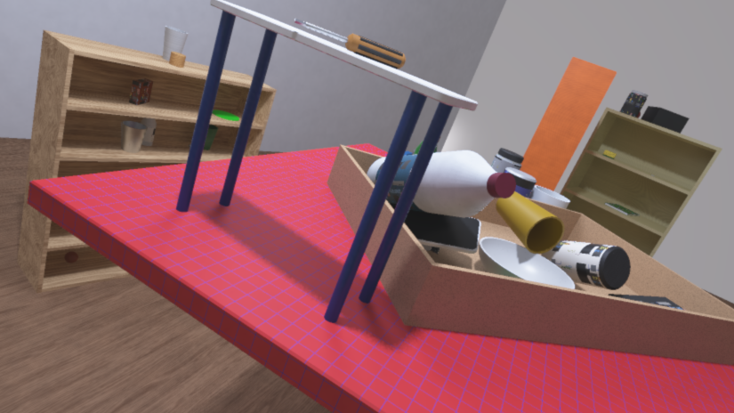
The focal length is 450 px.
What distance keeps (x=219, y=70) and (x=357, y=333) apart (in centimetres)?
30.5

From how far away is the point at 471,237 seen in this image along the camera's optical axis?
660 millimetres

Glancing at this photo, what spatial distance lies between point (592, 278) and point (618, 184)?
88.67 inches

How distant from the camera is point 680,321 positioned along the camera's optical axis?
621 millimetres

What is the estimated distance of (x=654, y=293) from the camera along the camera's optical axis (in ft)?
2.76

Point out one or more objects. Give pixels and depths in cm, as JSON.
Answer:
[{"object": "bowl", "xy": [520, 263], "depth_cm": 73.2}, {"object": "cup", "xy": [526, 219], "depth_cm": 71.7}, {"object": "phone", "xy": [444, 230], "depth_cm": 67.0}, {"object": "can", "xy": [592, 263], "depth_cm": 67.3}]

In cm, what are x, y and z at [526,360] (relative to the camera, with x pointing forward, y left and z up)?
(49.9, -17.6, -17.0)

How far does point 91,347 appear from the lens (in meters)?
1.28

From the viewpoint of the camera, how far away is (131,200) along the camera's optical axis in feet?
1.68

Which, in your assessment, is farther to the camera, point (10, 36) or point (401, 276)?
point (10, 36)

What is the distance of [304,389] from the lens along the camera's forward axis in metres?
0.38

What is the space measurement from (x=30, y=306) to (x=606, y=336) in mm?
1514

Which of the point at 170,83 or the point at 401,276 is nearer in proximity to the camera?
the point at 401,276

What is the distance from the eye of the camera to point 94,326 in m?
1.36

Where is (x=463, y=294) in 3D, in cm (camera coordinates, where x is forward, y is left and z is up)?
(48.3, -10.2, -9.3)

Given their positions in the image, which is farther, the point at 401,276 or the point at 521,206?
the point at 521,206

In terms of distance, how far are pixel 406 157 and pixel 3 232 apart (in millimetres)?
1624

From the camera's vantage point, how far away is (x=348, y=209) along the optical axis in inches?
27.42
